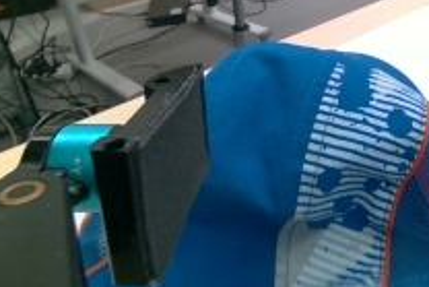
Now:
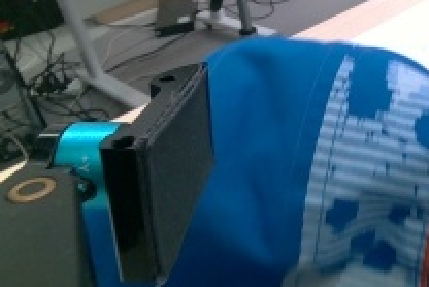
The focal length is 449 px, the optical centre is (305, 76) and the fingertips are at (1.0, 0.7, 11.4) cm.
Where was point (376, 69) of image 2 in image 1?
[361, 73]
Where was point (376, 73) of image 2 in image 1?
[361, 76]
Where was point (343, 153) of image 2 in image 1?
[333, 134]
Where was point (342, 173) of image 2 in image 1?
[331, 149]
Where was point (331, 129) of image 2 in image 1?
[324, 116]
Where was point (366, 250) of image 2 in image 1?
[345, 211]
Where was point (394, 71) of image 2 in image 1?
[375, 75]
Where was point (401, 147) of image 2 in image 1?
[376, 133]
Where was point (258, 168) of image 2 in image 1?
[268, 143]
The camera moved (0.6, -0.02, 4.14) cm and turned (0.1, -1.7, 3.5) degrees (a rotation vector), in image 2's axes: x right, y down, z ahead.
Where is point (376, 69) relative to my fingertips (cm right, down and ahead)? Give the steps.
In image 1: (361, 73)
Lens distortion: small
Without the rotation = (361, 73) rotated by (-0.1, 1.7, -3.5) degrees = (374, 70)
Parallax in x = 374 - 376 = -2 px, too small to triangulate
Estimated depth ~ 14.5 cm
Right of the camera = (x - centre x) * depth / focal length = (376 - 305) * 14.5 / 449 = 2.3 cm
Down from the camera = (y - centre y) * depth / focal length = (69 - 76) * 14.5 / 449 = -0.2 cm
From the fingertips = (right, down, depth) - fingertips = (2.3, -0.2, 14.5) - (1.0, 0.7, 11.4) = (1.3, -0.9, 3.1) cm
Would the fingertips close on that exact spot? no
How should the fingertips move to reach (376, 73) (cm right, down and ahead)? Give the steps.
In image 1: (361, 76)
Lens distortion: small
Without the rotation = (361, 76) rotated by (-0.1, 1.7, -3.5) degrees = (374, 73)
Parallax in x = 374 - 376 = -2 px, too small to triangulate
Estimated depth ~ 14.3 cm
Right of the camera = (x - centre x) * depth / focal length = (376 - 305) * 14.3 / 449 = 2.3 cm
Down from the camera = (y - centre y) * depth / focal length = (73 - 76) * 14.3 / 449 = -0.1 cm
From the fingertips = (right, down, depth) - fingertips = (2.3, -0.1, 14.3) - (1.0, 0.7, 11.4) = (1.3, -0.8, 2.9) cm
Would the fingertips close on that exact spot? no
